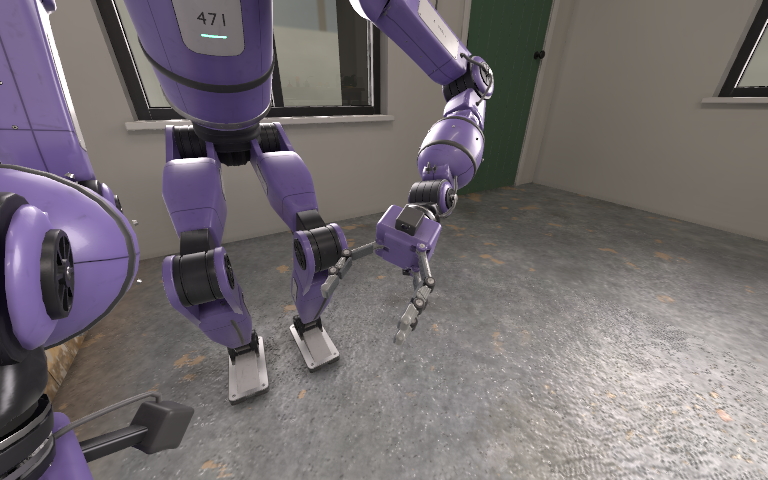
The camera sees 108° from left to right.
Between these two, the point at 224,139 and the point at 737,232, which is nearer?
the point at 224,139

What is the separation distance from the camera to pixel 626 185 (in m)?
2.090

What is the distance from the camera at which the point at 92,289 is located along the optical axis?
0.581 ft

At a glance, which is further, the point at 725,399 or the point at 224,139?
the point at 725,399

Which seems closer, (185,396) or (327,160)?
(185,396)

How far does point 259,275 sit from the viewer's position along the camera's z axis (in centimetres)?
127.5

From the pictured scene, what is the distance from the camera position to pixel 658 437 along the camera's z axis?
0.663 m

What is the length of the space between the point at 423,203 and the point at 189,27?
0.447 m

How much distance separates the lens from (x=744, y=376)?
0.809 m

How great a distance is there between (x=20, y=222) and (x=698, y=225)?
107.26 inches

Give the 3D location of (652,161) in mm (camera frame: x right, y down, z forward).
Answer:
(1851, -541, 1935)

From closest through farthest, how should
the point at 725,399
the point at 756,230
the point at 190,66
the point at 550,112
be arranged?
the point at 190,66 → the point at 725,399 → the point at 756,230 → the point at 550,112

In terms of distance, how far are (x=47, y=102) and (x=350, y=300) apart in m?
0.929

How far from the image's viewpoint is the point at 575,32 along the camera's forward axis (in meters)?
2.159

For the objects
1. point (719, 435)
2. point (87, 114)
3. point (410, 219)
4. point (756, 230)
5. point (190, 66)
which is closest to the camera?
point (410, 219)

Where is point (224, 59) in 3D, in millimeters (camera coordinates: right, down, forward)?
(-272, -308, 479)

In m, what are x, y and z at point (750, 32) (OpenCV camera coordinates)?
(2.002, -1.134, 1.534)

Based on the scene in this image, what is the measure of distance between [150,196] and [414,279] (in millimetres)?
1468

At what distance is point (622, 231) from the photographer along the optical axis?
1706mm

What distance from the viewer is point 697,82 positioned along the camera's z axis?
168.1cm

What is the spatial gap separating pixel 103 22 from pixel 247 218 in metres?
0.935

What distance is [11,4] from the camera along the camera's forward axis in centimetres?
28.2

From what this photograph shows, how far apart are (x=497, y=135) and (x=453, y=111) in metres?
1.910
